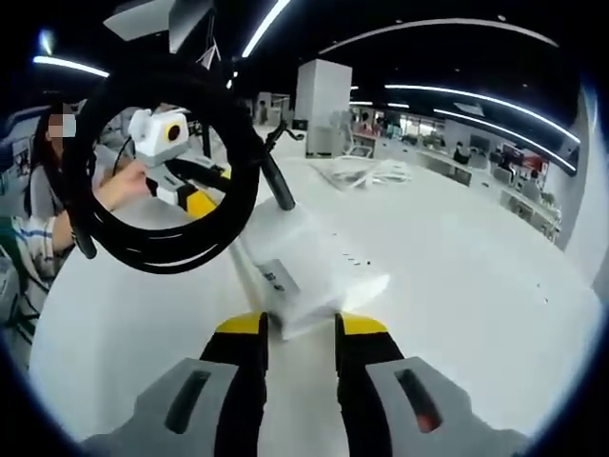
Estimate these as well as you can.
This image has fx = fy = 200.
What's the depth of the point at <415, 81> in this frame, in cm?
329.1
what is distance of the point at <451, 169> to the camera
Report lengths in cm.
213.9
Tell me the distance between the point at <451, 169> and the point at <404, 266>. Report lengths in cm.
288.3
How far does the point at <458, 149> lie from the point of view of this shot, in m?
1.999
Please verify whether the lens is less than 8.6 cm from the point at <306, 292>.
no
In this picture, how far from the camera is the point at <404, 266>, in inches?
7.5
